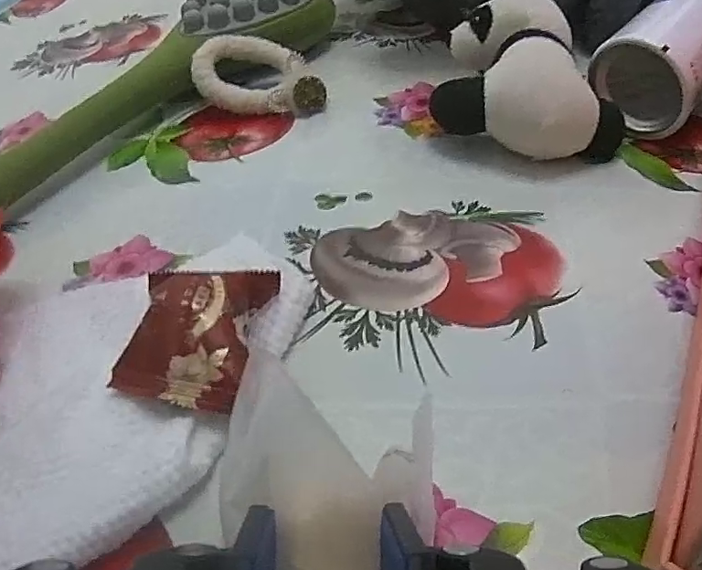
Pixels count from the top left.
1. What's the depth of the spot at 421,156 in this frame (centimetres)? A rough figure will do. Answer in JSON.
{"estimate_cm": 34}
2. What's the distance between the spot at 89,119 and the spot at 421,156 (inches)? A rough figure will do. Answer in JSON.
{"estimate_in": 7}
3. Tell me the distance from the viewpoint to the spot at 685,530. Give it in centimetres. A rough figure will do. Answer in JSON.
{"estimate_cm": 14}
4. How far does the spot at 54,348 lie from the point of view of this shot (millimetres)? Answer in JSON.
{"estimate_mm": 256}
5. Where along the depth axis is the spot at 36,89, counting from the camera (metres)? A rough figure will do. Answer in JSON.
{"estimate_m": 0.44}
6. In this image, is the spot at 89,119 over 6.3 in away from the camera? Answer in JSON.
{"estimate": true}
